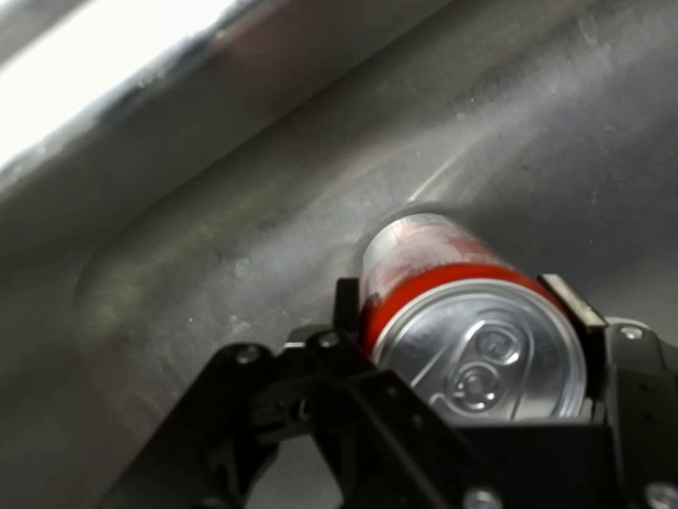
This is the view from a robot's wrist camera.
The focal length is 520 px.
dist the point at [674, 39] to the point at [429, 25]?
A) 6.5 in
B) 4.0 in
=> B
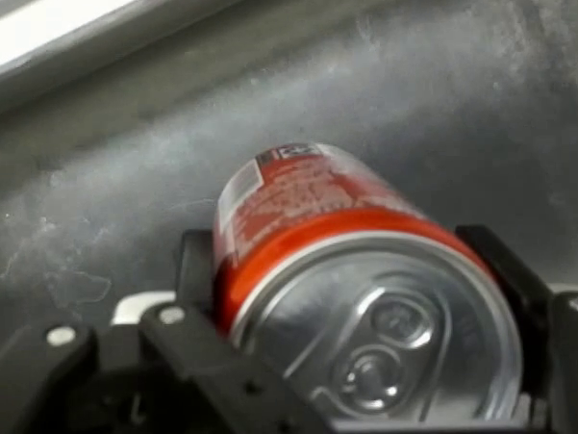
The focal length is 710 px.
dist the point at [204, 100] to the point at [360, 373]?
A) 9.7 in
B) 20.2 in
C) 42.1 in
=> A
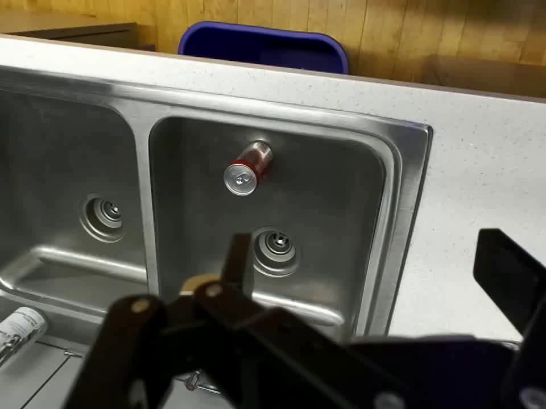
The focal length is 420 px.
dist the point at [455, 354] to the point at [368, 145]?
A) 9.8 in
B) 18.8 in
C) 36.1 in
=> B
